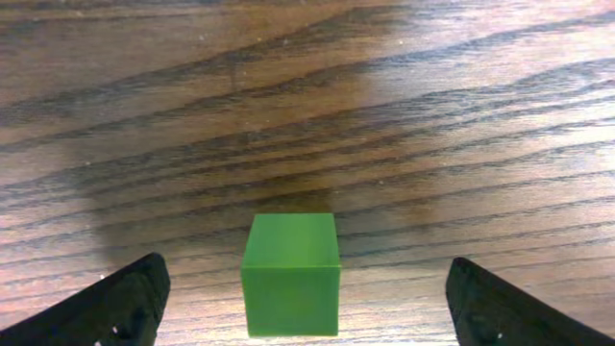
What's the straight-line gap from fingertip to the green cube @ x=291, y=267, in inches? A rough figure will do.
About 1 inch.

